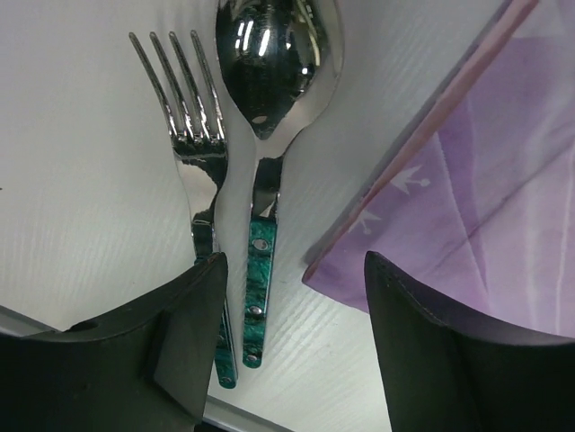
[request] What is the depth value of the surface at (535, 238)? Tell me briefly.
[reply] Looks like 14.2 cm.
[request] Where along the depth axis is the surface at (138, 402), counting from the camera? Answer in a sentence.
[reply] The camera is 7.0 cm from the surface at (138, 402).
[request] I'd like to know the distance between the surface at (237, 273) and the surface at (426, 210). Tell me briefly.
[reply] About 9.8 cm, straight-line.
